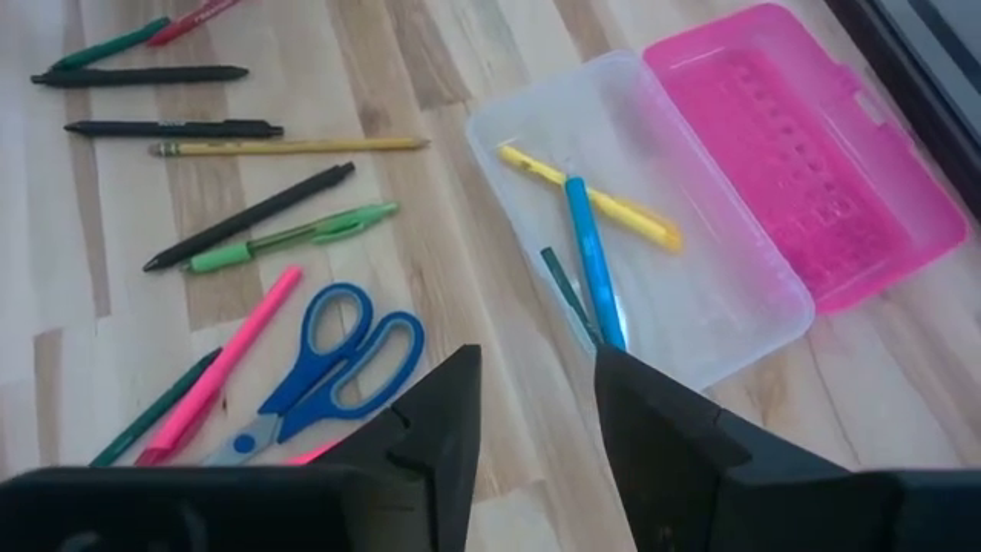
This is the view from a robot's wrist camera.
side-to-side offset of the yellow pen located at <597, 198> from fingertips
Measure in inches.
Right by 2.3in
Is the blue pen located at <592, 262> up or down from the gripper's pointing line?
Down
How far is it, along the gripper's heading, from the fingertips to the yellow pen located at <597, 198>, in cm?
23.8cm
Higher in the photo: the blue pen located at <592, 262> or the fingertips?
The blue pen located at <592, 262>
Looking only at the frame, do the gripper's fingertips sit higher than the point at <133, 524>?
Yep
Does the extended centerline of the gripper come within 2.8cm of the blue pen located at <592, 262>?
Nope
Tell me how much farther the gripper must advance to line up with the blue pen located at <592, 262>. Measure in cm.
20.0cm
